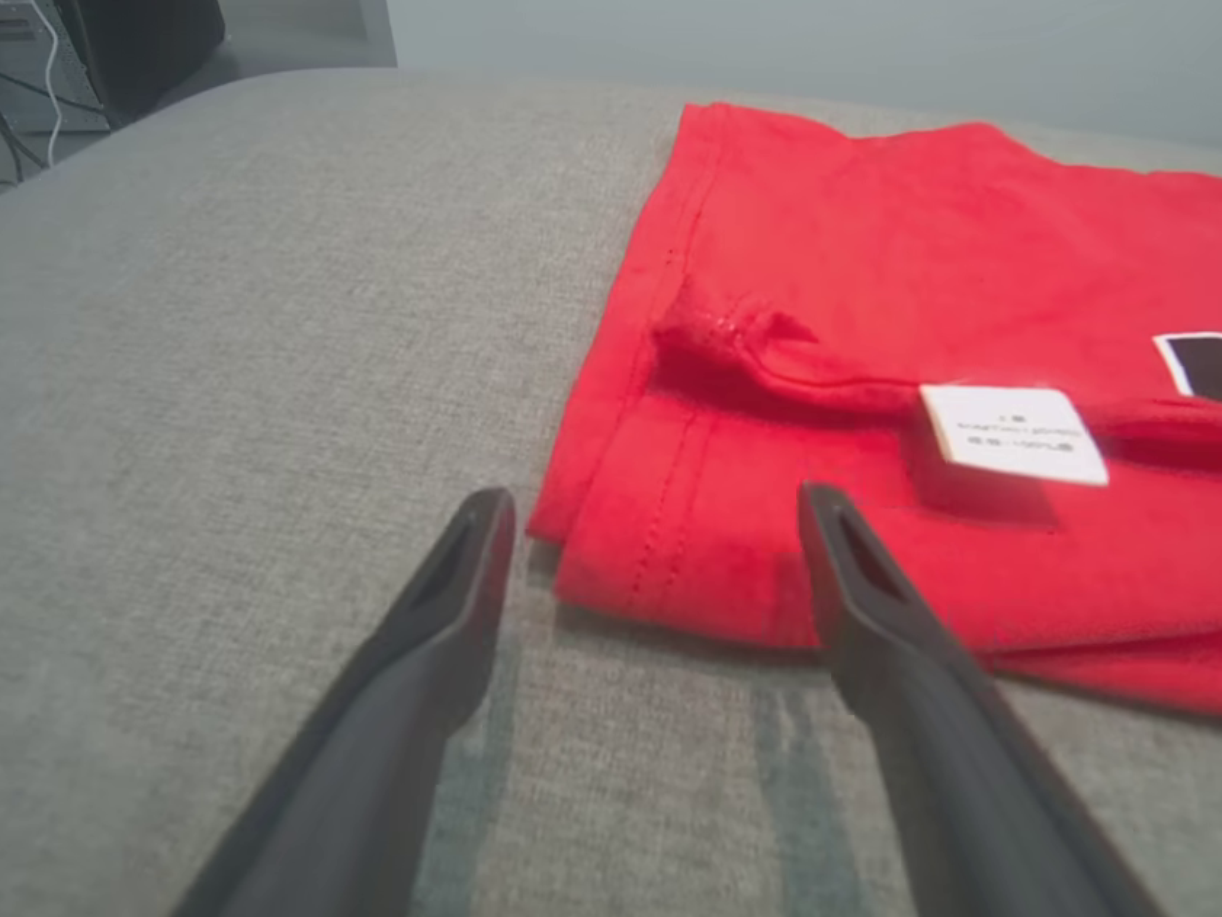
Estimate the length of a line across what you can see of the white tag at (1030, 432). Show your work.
Actual size ≈ 2.7 cm
Edges: (932, 421), (1091, 439)
Size in pixels = √((1091 − 932)² + (439 − 421)²) = 160 px
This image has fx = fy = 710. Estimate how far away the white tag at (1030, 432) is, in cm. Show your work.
Distance = focal length × actual size ÷ size in pixels = 710 × 2.7 ÷ 160 = 12.0 cm
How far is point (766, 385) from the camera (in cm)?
14.7
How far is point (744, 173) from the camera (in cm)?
23.4
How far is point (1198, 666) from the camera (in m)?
0.118
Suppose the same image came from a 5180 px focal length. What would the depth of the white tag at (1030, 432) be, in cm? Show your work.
Distance = focal length × actual size ÷ size in pixels = 5180 × 2.7 ÷ 160 = 87.4 cm
